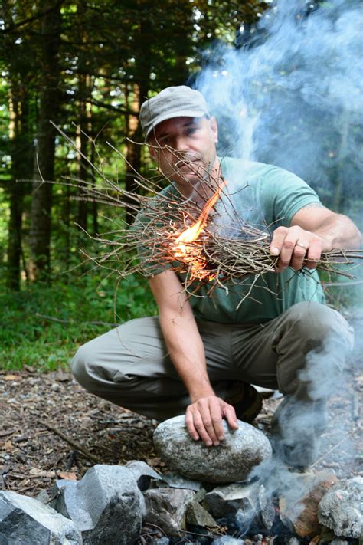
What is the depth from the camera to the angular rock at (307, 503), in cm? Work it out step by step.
Opposite edges: (327, 469), (301, 537)
Physical size across the line of sight ≈ 33.0 cm
Size in pixels = √((327 - 301)² + (537 - 469)²) = 73 px
Focal length ≈ 550 px
Depth = focal length · physical size / size in pixels = 550 · 33.0 / 73 = 248.6 cm
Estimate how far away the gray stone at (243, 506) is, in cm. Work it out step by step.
Opposite edges: (203, 505), (274, 505)
Physical size across the line of sight ≈ 33.2 cm
Size in pixels = 274 - 203 = 71 px
Depth = focal length · physical size / size in pixels = 550 · 33.2 / 71 = 257.2 cm
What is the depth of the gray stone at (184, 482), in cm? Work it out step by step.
Opposite edges: (161, 477), (202, 488)
Physical size across the line of sight ≈ 21.6 cm
Size in pixels = √((202 - 161)² + (488 - 477)²) = 42 px
Depth = focal length · physical size / size in pixels = 550 · 21.6 / 42 = 282.9 cm
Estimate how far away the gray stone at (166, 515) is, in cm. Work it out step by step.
Opposite edges: (143, 494), (195, 494)
Physical size across the line of sight ≈ 23.9 cm
Size in pixels = 195 - 143 = 52 px
Depth = focal length · physical size / size in pixels = 550 · 23.9 / 52 = 252.8 cm
